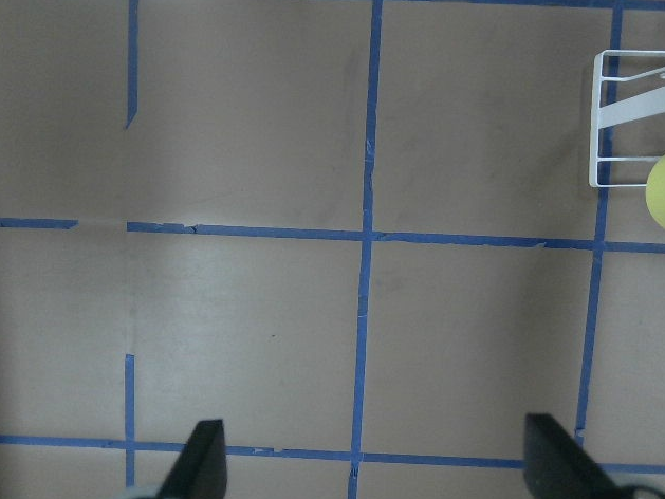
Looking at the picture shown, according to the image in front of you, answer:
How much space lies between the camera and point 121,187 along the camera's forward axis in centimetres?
51.0

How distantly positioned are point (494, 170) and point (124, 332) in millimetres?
422

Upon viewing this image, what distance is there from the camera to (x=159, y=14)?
49.2 cm

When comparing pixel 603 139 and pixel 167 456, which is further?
pixel 167 456

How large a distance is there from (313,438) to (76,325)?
0.28 m

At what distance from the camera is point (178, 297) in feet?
1.71

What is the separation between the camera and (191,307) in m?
0.52

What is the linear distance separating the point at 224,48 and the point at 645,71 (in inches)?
16.50

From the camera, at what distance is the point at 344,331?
0.52 m

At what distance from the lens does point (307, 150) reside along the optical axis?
0.50 m

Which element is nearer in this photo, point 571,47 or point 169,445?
point 571,47

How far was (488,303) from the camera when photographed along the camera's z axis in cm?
51.1

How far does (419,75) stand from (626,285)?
11.94 inches

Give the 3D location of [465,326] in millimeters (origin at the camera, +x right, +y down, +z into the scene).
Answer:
(139, 80, 514)

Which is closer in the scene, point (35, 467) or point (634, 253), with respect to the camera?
point (634, 253)

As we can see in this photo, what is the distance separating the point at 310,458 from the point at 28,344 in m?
0.33

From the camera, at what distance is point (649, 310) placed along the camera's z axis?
1.663ft

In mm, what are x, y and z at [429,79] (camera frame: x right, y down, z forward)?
(97, -170, 491)

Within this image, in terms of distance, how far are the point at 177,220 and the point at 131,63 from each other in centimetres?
16.4

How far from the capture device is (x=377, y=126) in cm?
49.7

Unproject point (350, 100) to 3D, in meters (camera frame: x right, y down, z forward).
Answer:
(0.018, -0.150, 0.496)
